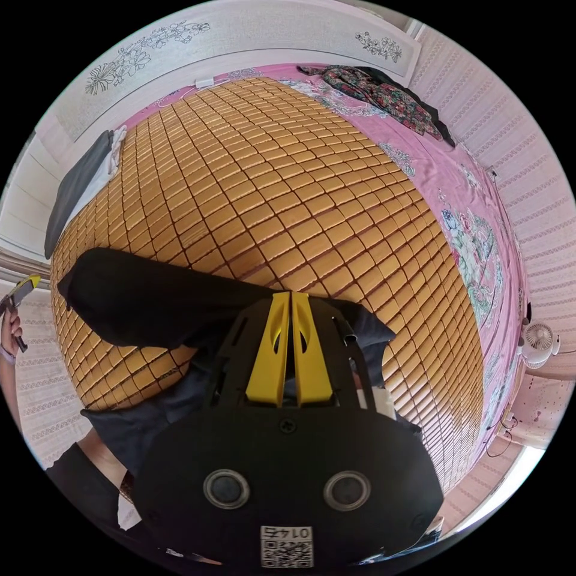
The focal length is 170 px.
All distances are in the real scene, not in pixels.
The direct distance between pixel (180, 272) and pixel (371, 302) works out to 9.0 in.
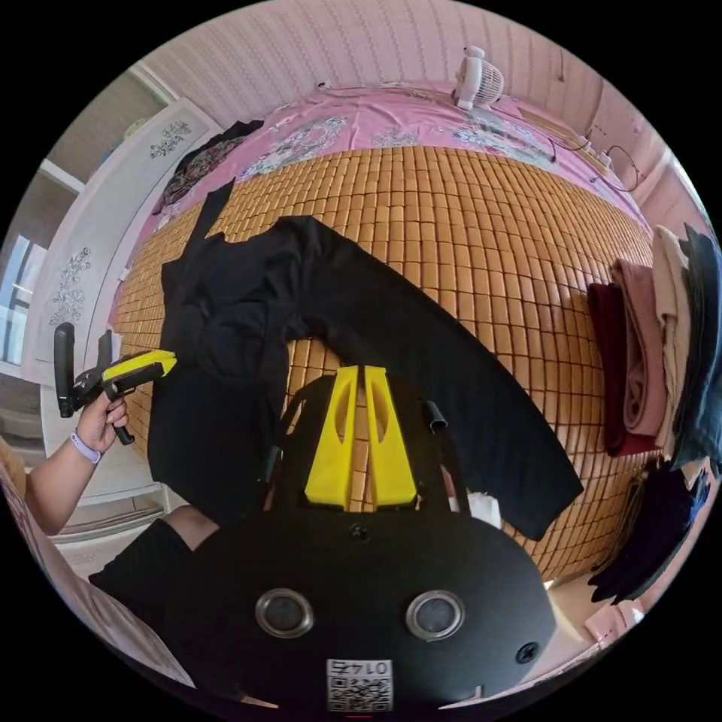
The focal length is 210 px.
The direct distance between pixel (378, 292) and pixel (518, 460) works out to 11.4 in.
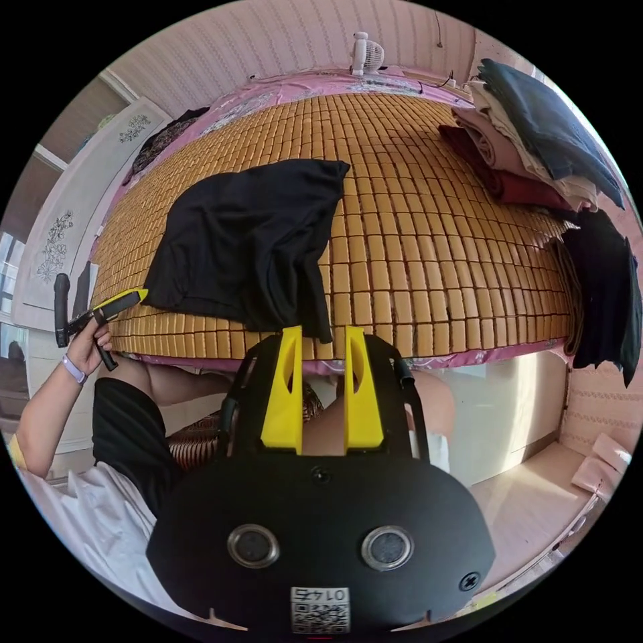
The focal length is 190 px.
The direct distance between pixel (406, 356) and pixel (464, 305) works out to 4.0 in.
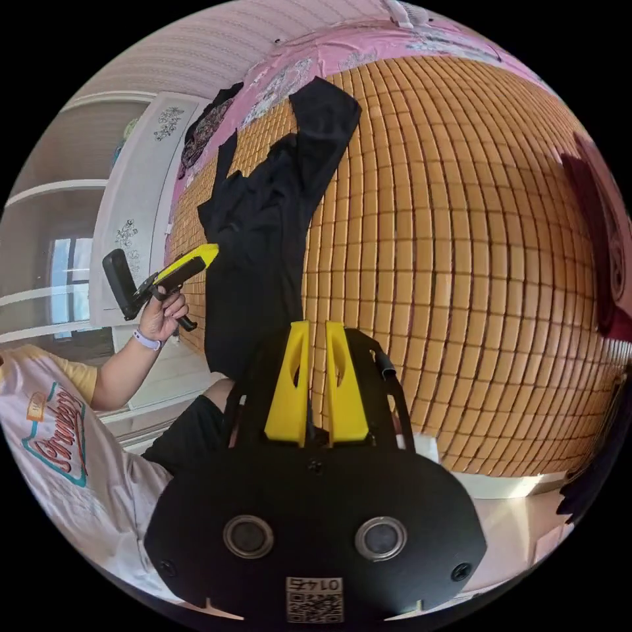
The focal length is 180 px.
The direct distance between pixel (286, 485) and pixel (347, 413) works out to 1.3 in.
